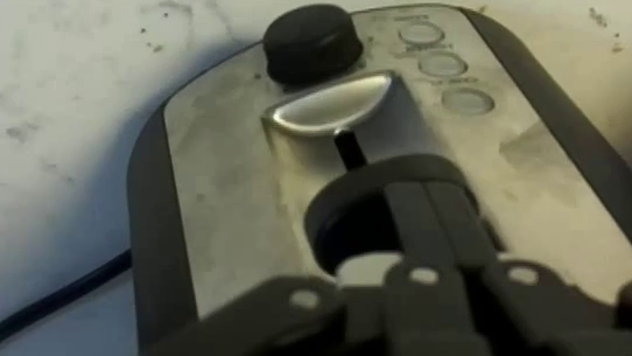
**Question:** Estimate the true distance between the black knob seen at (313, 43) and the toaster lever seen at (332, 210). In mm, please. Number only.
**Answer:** 62

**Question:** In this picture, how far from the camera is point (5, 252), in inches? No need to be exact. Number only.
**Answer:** 12

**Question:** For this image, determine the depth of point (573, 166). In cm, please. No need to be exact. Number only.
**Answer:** 21

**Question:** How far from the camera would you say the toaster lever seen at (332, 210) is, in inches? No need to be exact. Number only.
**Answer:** 8

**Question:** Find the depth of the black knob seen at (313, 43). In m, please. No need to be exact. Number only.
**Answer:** 0.24

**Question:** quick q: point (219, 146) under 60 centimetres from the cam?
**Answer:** yes

